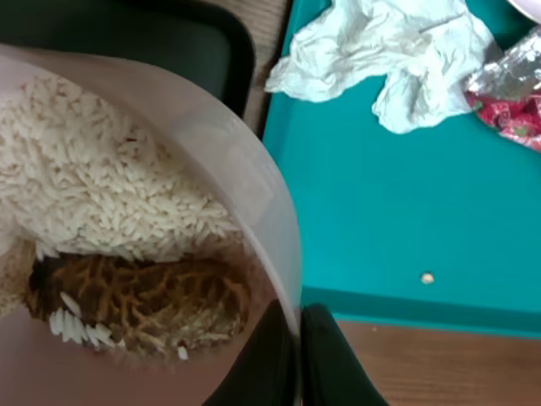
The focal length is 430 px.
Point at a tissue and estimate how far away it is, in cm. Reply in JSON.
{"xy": [399, 31], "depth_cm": 24.7}
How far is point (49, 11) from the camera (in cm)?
22.8
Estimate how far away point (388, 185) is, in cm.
29.5
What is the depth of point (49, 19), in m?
0.23
